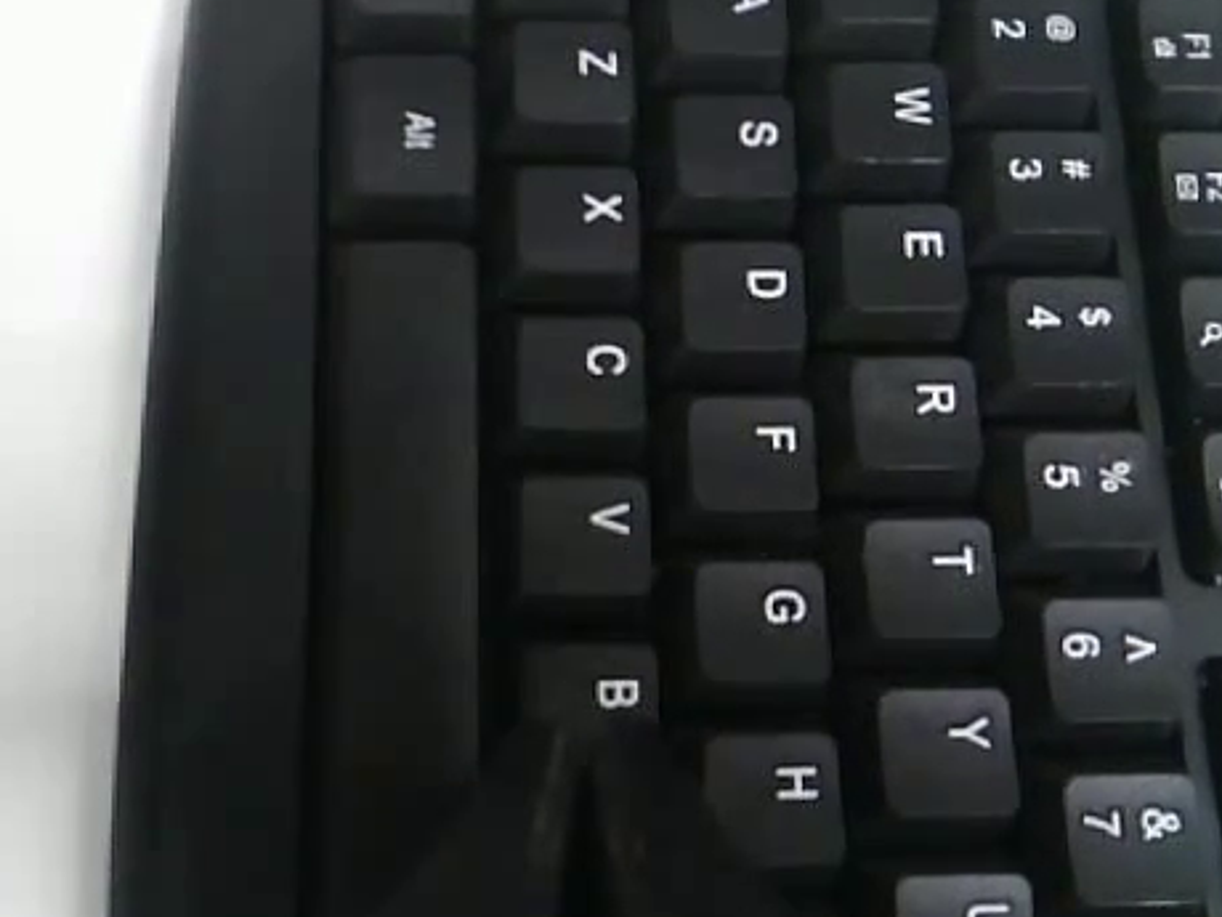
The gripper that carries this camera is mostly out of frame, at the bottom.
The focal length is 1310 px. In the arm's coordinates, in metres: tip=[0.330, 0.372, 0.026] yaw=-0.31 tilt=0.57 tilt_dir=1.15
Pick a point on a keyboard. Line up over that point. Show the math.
Keyboard: at (798, 349)
Spot straight below the gripper: (565, 878)
Gap right in the image ~ 0.025 m
Gap up in the image ~ 0.059 m
Image right, in the arm's axes = (cos(yaw), sin(yaw)) = (cos(-0.31), sin(-0.31)) = (0.952, -0.305)
Image up, in the arm's axes = (-sin(yaw), cos(yaw)) = (0.305, 0.952)
Move = gap right * image right + gap up * image up = 0.025 * (0.952, -0.305) + 0.059 * (0.305, 0.952) = (0.042, 0.049) m
Target = tip + move = (0.330, 0.372) + (0.042, 0.049) = (0.372, 0.421) m
Distance to move = sqrt(0.042**2 + 0.049**2) = 0.065 m
Lined up already (within 0.02 m)? 0.065 >= 0.02, so no
